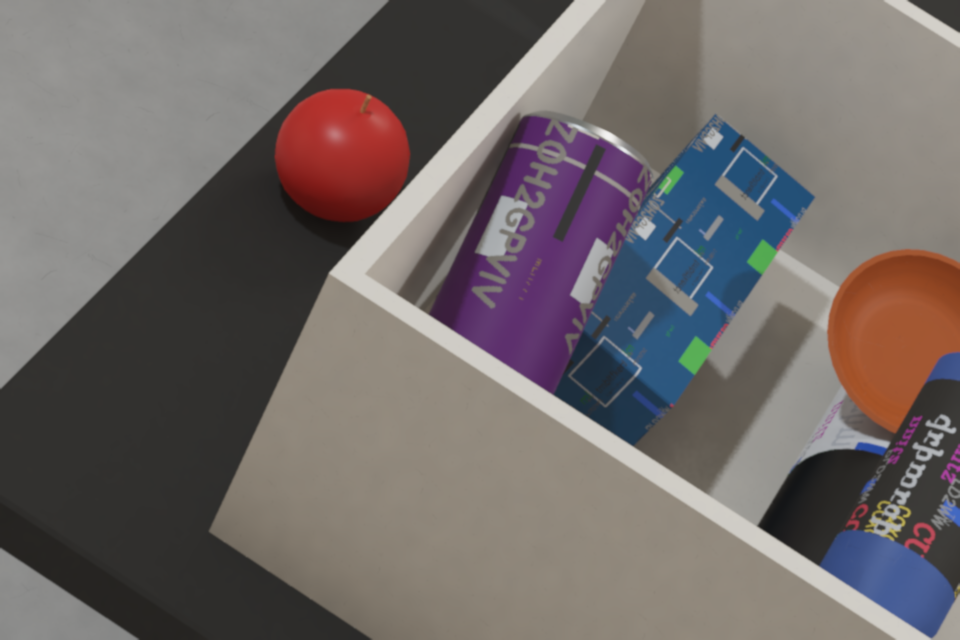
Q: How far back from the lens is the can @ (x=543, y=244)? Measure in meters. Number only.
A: 1.24
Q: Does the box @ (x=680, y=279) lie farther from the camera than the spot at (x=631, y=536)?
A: Yes.
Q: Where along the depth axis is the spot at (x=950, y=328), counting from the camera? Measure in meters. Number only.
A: 1.35
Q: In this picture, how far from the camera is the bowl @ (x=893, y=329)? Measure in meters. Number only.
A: 1.34
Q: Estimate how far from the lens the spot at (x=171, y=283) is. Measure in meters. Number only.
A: 1.34
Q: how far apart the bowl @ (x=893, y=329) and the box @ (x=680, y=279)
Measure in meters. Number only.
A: 0.10
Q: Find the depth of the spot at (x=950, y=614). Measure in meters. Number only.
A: 1.38
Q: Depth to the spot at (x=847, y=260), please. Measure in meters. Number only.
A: 1.50
